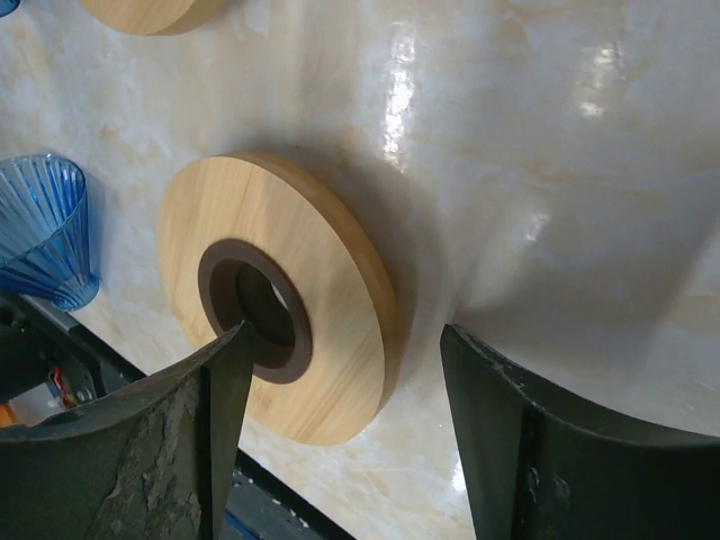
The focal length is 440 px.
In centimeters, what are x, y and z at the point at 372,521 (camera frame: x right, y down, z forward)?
(0.7, 12.7, 22.4)

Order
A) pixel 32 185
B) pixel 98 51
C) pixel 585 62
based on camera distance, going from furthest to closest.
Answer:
pixel 32 185 → pixel 98 51 → pixel 585 62

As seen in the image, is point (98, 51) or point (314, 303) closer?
point (314, 303)

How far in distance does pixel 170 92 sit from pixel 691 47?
0.18 metres

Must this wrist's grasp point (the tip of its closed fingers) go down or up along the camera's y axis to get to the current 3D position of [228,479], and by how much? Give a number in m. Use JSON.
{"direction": "down", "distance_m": 0.034}

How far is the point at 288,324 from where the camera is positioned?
0.594 feet

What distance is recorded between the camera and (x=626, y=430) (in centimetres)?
6.6

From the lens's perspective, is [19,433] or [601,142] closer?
[19,433]

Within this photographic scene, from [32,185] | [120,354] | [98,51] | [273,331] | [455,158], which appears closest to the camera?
[455,158]

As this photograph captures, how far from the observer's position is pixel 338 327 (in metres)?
0.14

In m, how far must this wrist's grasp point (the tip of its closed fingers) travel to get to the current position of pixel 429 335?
0.03

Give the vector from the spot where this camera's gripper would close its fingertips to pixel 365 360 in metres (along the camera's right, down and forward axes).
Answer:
(0.005, 0.008, -0.006)

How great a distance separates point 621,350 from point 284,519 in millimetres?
240

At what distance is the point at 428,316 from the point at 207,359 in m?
0.08

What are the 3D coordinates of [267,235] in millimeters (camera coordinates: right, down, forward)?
(-31, -13, 147)

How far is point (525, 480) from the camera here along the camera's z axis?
0.08 m

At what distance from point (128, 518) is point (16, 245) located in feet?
0.91

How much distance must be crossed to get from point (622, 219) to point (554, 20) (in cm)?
5.0

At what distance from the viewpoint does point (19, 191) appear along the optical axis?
271mm

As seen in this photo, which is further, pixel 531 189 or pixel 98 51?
pixel 98 51

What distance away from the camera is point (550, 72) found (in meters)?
0.10

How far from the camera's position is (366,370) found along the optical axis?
0.14m

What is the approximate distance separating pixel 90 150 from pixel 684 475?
0.947 ft

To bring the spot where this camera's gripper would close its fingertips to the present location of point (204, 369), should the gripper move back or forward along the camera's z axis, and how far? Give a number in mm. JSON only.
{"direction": "back", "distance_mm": 48}

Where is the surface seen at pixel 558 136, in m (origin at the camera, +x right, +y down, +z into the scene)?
(0.050, -0.034, 0.109)

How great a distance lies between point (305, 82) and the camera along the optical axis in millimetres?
146

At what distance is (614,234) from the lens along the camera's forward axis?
0.361ft
